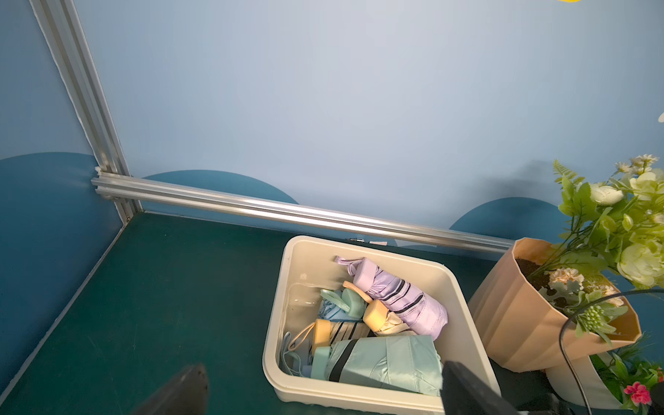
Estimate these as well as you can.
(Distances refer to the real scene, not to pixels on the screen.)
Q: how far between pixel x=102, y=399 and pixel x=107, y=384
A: 1.6 cm
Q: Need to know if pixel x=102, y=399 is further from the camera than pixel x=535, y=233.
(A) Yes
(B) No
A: B
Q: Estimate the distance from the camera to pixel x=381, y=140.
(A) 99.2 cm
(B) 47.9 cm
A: B
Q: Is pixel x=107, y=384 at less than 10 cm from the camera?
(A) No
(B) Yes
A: A
